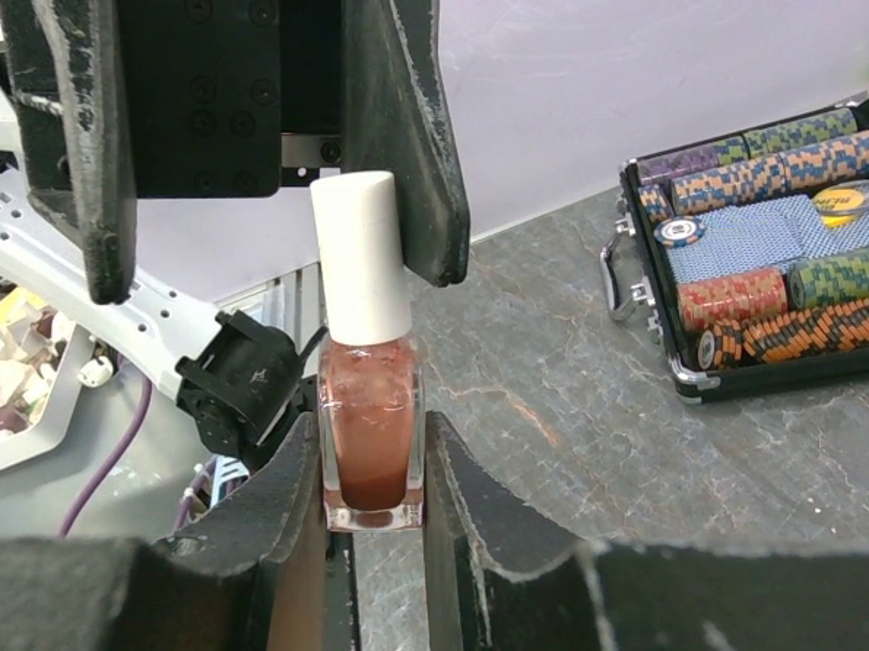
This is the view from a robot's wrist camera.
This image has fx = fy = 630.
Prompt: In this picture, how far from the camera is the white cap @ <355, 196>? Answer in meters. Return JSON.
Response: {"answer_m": 0.111}

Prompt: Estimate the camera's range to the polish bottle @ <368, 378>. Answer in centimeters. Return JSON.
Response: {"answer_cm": 11.6}

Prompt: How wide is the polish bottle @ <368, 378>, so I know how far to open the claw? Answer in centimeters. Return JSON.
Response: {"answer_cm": 1.8}

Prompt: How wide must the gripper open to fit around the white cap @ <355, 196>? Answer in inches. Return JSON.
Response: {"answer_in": 0.6}

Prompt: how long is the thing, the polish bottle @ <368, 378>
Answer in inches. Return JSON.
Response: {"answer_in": 2.6}

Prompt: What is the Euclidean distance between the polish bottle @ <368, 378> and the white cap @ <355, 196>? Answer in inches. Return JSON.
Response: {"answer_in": 1.3}

